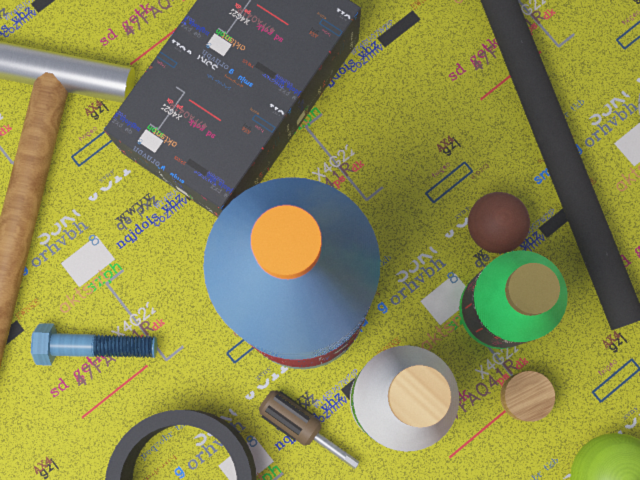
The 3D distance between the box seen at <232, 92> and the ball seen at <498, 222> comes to 7.8in.
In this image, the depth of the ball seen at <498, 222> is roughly 29.2in.
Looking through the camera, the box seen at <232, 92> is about 28.7in away.
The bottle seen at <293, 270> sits 18.4in from the camera.
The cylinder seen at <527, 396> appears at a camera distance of 29.3in.
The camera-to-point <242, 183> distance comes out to 28.8in.
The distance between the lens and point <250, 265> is 19.6in.
